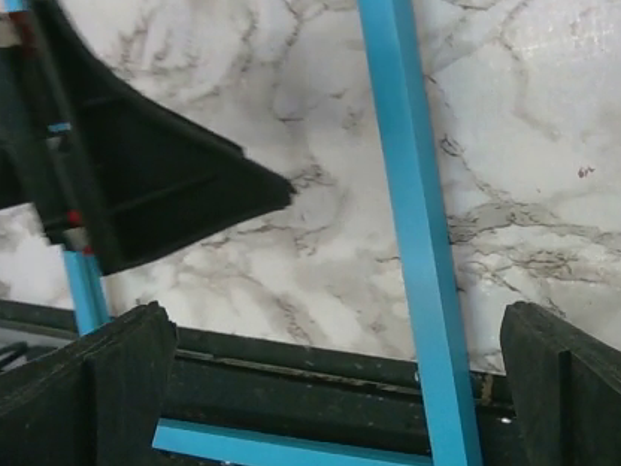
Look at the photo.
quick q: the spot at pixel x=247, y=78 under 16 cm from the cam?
no
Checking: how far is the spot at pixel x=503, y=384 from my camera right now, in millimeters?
308 mm
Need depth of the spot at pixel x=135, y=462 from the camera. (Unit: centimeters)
12.6 cm
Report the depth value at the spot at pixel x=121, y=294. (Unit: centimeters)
51.1 cm
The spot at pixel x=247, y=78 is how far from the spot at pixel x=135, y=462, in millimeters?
291 mm
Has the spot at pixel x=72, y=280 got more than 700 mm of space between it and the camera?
no
